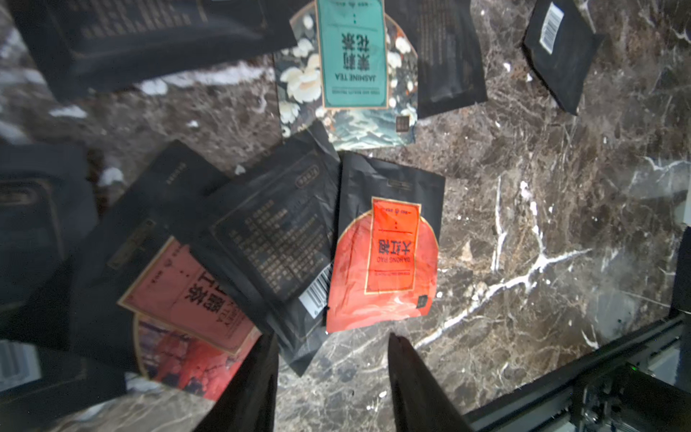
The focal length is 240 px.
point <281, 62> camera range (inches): 4.3
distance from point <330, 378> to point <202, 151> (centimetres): 12.8
